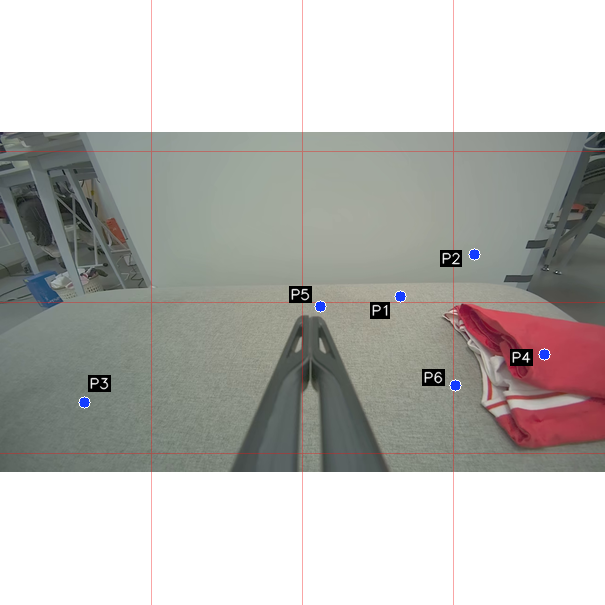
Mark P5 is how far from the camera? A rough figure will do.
about 400 mm

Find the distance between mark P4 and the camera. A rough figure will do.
about 209 mm

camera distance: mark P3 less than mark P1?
yes

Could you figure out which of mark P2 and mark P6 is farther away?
mark P2

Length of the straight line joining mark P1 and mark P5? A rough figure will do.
about 149 mm

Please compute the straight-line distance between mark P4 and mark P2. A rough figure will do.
about 473 mm

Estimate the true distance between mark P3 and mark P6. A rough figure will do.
about 420 mm

